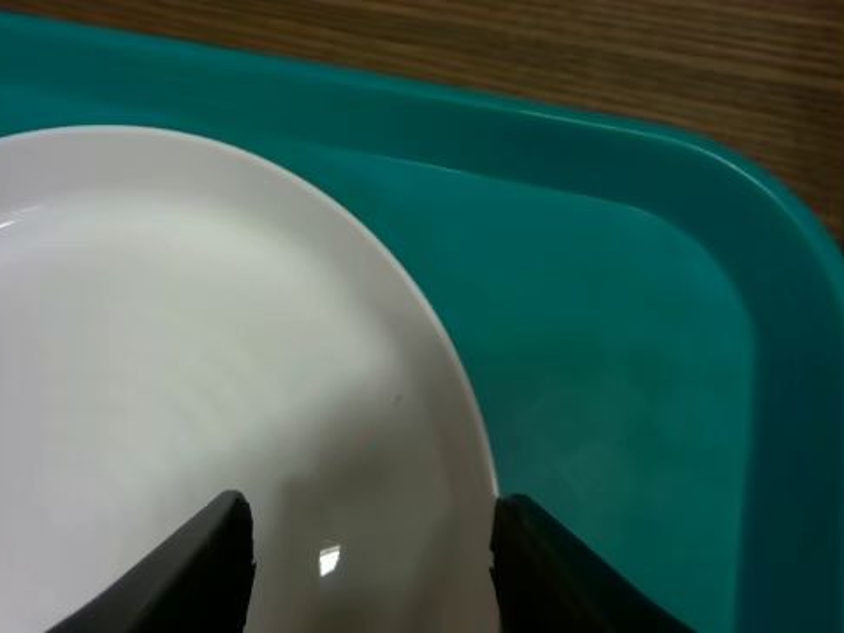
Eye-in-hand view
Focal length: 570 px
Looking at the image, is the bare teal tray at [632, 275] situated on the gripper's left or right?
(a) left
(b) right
b
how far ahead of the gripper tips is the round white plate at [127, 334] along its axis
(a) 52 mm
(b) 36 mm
a
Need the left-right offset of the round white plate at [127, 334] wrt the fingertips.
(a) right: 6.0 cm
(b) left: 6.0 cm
b
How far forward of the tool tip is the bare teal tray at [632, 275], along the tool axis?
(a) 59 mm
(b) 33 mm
a
